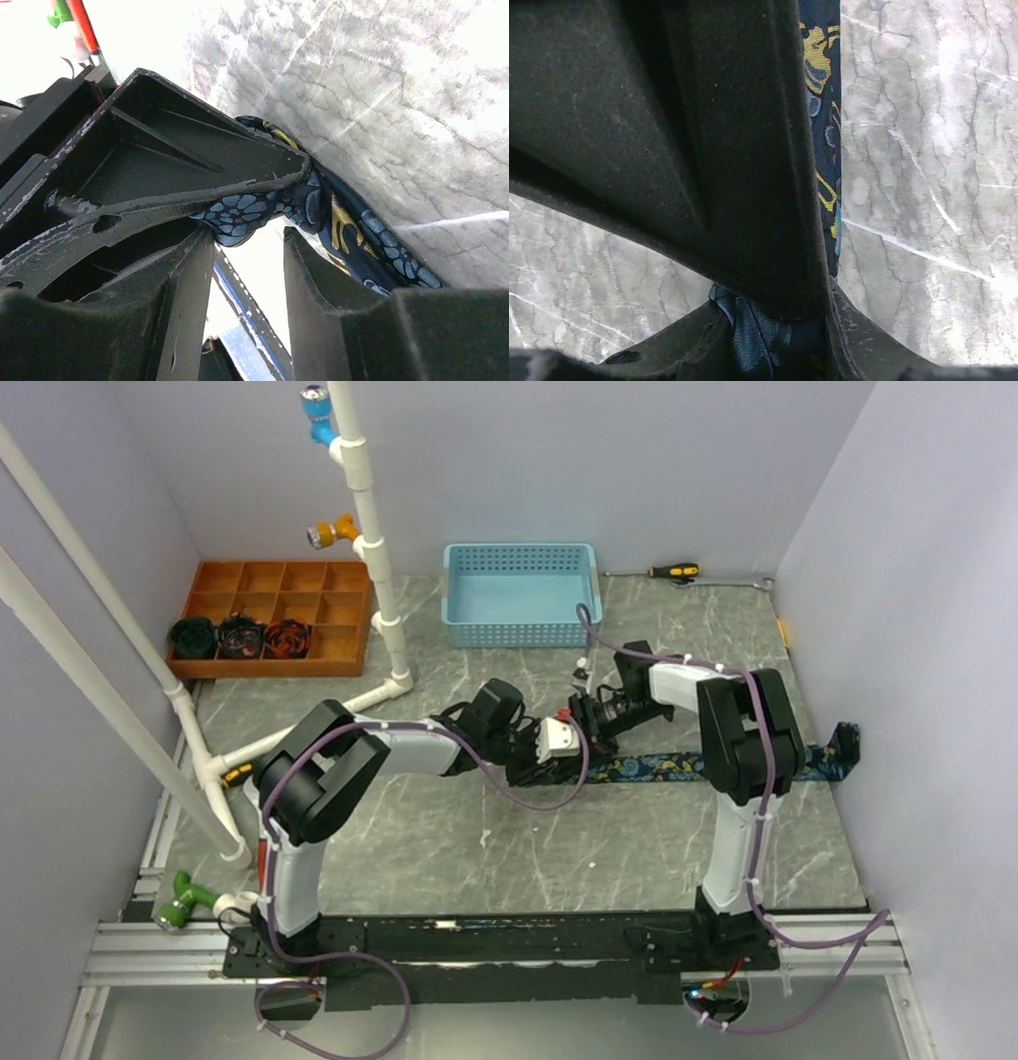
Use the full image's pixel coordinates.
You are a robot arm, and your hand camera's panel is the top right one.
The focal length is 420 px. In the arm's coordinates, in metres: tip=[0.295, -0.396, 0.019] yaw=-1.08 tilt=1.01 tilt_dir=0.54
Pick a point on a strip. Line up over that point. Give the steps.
Strip: at (821, 96)
Going straight down, the gripper lands at: (786, 283)
Error right in the image ~ 0.012 m
Error up in the image ~ 0.066 m
Image right, in the arm's axes = (cos(yaw), sin(yaw)) = (cos(-1.08), sin(-1.08)) = (0.471, -0.882)
Image up, in the arm's axes = (-sin(yaw), cos(yaw)) = (0.882, 0.471)
Move = error right * image right + error up * image up = 0.012 * (0.471, -0.882) + 0.066 * (0.882, 0.471) = (0.064, 0.021) m
Goal = tip + move = (0.295, -0.396) + (0.064, 0.021) = (0.359, -0.375) m
Length of the move = sqrt(0.064**2 + 0.021**2) = 0.067 m
Lined up already (within 0.02 m)? 0.067 >= 0.02, so no
